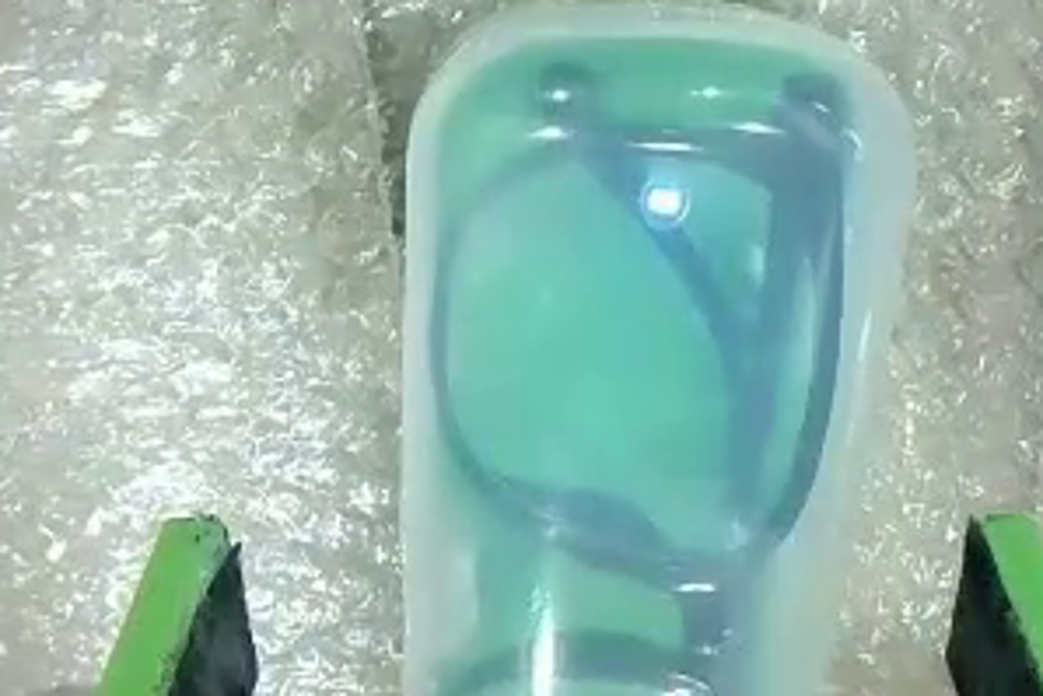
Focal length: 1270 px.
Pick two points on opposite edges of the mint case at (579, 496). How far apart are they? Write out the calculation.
True span ≈ 5.9 cm
Opposite edges: (402, 492), (843, 503)
Span in the image = √((843 - 402)² + (503 - 492)²) = 441 px
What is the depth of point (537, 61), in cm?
14.2
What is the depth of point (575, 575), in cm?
15.5
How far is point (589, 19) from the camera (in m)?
0.146
